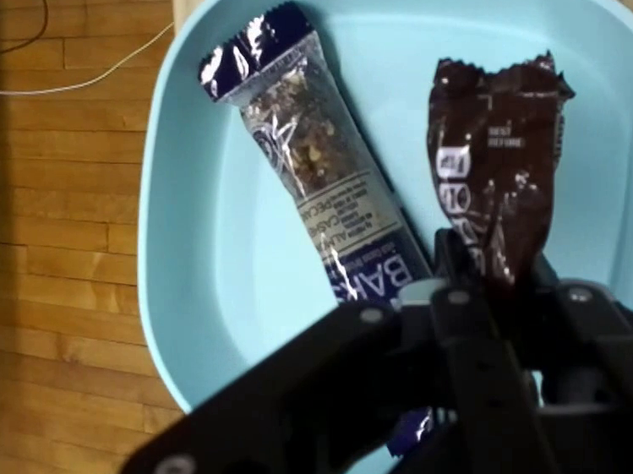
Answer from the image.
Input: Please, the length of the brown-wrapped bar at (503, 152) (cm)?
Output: 4.4 centimetres
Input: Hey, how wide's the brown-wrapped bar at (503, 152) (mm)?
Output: 28 millimetres
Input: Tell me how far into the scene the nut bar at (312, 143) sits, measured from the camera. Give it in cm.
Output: 21.8 centimetres
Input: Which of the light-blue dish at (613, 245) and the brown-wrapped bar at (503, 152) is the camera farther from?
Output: The light-blue dish
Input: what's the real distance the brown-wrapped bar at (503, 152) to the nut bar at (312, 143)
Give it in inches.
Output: 3.9 inches
